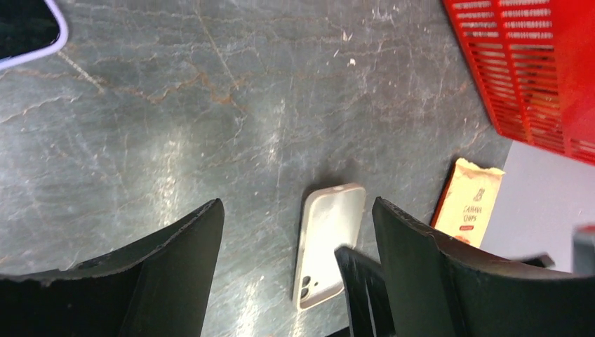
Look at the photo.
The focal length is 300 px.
Euclidean distance, fingertips → the phone case at (50,49) (m)?
~0.152 meters.
